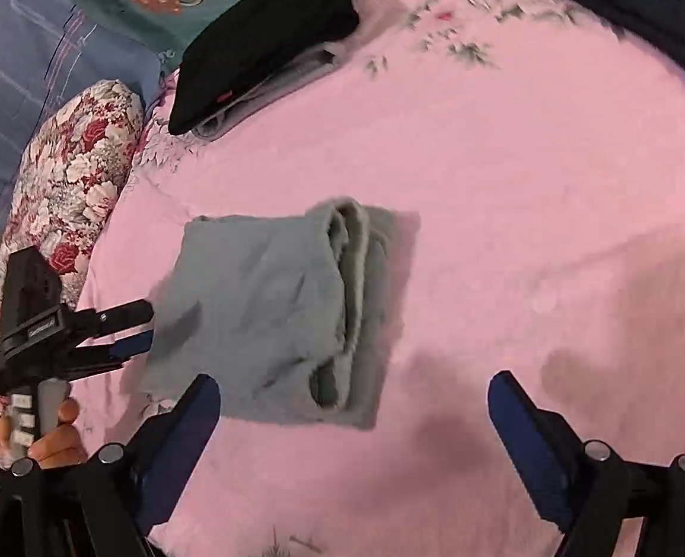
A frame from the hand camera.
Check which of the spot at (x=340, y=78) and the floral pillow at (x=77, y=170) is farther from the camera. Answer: floral pillow at (x=77, y=170)
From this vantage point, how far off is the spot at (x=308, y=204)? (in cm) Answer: 30.0
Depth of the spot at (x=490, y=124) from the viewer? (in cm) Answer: 23.6
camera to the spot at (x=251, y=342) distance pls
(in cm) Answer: 24.4
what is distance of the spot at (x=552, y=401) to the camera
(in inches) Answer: 5.5
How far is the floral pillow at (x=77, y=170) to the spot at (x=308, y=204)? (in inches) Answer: 23.3
